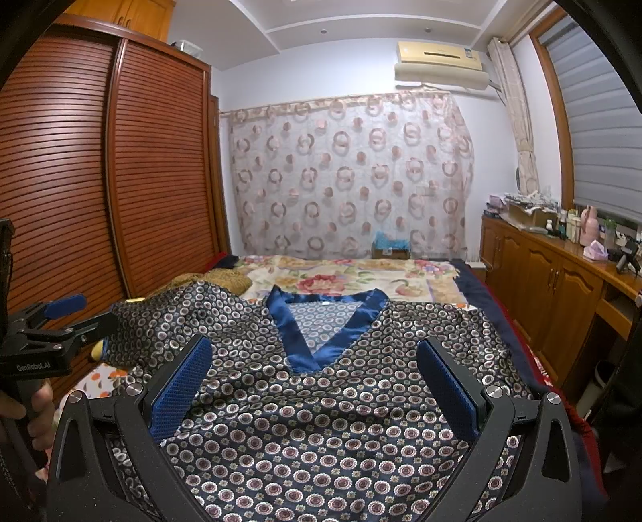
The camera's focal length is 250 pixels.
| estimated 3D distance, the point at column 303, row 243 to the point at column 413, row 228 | 1.03 m. |
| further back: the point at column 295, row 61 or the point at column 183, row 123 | The point at column 295, row 61. |
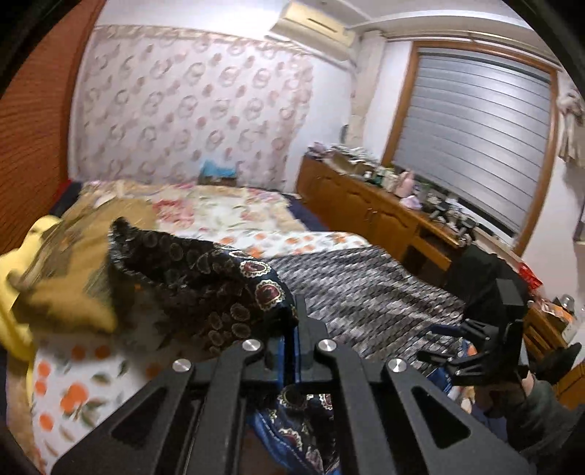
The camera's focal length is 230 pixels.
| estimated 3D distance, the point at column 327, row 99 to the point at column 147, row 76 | 1.82 m. |
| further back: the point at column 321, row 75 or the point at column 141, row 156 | The point at column 321, row 75. |
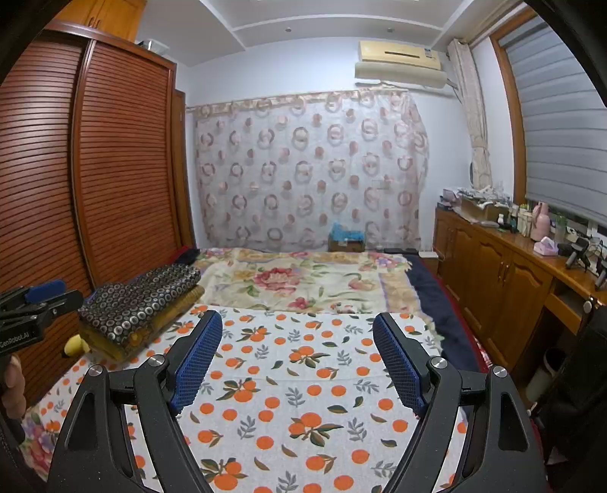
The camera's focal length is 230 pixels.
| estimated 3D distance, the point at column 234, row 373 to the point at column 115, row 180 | 1.05 m. |
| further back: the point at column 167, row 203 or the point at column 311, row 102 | The point at column 311, row 102. |
